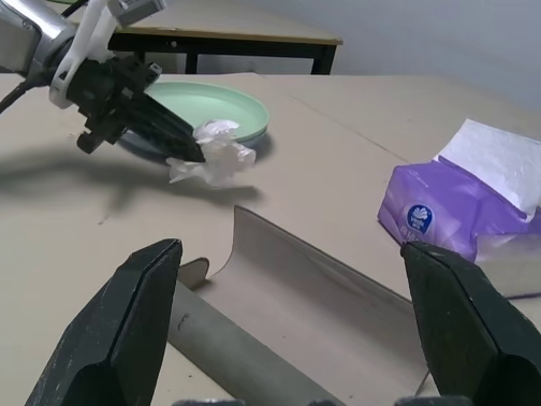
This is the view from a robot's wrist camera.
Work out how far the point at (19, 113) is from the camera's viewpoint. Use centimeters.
46.9 cm

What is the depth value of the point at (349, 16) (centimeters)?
180.8 cm

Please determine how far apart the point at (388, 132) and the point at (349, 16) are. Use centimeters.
133.2 cm

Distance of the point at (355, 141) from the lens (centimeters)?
60.5 cm

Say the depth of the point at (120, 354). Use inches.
3.0 in

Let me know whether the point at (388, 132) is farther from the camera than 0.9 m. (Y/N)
N

